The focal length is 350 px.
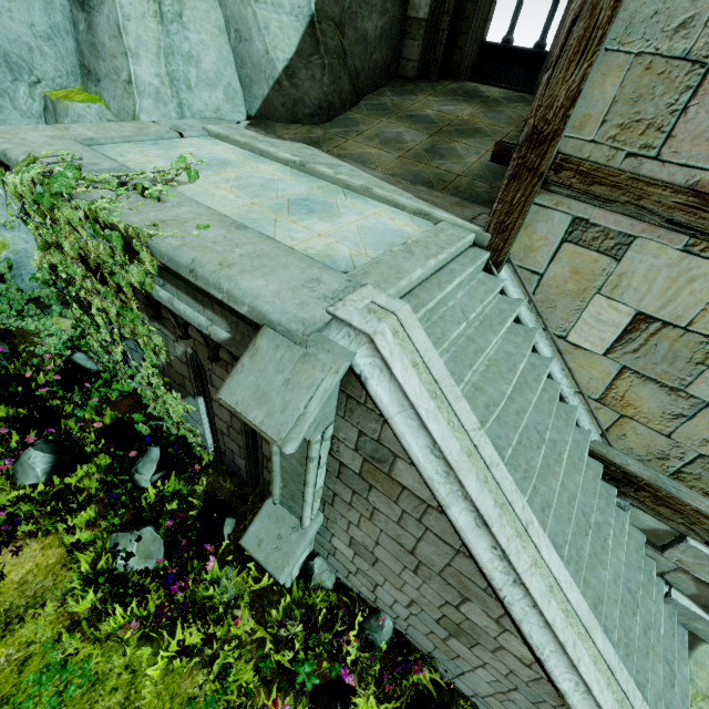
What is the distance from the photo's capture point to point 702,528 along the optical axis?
3961 mm

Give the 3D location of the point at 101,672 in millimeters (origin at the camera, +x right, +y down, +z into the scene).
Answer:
(-2515, 3164, 3521)

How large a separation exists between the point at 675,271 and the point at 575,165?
4.35ft

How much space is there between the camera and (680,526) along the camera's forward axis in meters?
4.10

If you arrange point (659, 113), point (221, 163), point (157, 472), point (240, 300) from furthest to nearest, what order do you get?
point (157, 472) → point (221, 163) → point (659, 113) → point (240, 300)

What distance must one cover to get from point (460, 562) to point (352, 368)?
5.55ft

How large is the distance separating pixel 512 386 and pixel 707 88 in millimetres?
2638

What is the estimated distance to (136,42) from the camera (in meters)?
5.28

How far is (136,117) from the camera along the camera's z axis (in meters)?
5.75

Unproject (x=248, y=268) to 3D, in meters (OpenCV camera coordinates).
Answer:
(-0.81, -0.66, 2.72)

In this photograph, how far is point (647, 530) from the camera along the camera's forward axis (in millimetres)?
4387

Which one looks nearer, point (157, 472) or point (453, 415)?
point (453, 415)

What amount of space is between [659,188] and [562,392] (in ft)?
7.45

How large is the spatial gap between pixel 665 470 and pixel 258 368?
4765mm

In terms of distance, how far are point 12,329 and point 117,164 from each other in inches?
213

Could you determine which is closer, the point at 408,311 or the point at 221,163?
the point at 408,311

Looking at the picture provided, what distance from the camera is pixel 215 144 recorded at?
5395 mm

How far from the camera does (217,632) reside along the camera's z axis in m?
3.88

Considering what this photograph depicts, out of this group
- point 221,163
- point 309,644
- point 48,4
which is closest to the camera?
point 309,644

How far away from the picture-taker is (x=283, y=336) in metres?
2.36

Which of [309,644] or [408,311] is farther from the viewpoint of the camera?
[309,644]

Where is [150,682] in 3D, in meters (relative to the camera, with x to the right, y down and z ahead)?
(-2.00, 3.22, 3.47)

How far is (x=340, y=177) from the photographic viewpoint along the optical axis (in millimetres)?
4676
